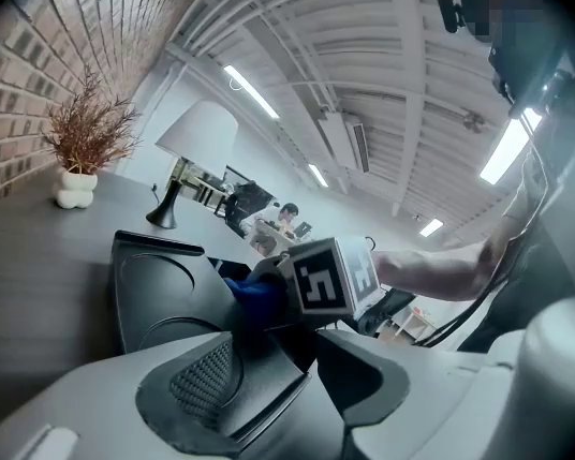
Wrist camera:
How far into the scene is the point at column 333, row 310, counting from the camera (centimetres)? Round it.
13 cm.
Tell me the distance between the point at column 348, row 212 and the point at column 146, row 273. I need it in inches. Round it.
182 in.
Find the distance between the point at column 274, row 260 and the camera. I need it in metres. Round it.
0.22 m.
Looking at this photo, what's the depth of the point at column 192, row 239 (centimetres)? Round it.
43 cm.
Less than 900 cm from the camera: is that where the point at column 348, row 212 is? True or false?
True.
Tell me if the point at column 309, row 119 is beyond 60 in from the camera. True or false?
True.
